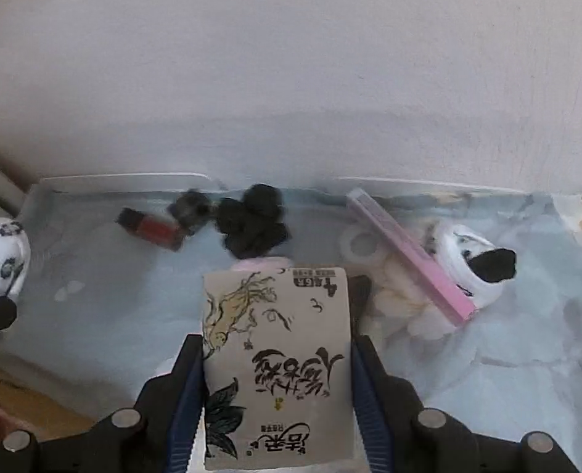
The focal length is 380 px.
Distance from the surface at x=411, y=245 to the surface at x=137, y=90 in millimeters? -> 233
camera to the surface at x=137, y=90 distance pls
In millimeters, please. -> 258
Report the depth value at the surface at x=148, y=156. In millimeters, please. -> 329
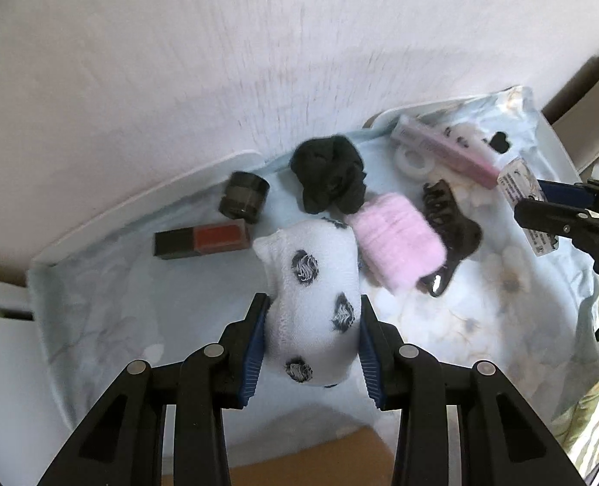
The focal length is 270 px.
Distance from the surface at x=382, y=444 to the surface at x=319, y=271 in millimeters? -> 150
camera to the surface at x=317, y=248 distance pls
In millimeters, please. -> 111
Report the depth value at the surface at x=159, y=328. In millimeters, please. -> 195
